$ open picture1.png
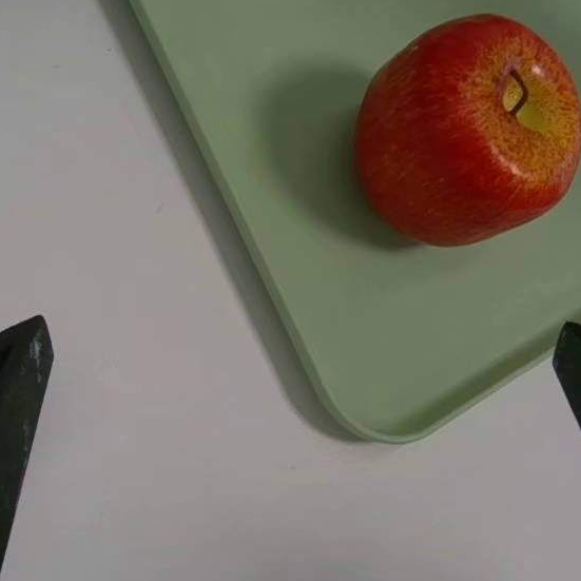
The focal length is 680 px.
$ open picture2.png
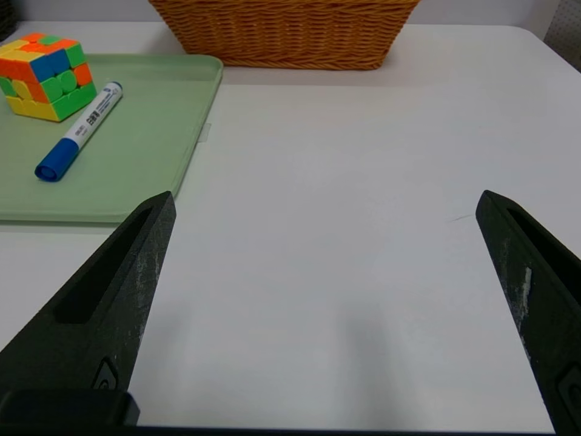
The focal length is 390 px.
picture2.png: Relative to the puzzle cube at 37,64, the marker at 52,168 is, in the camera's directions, 3.6cm right, 9.2cm down and 3.9cm back.
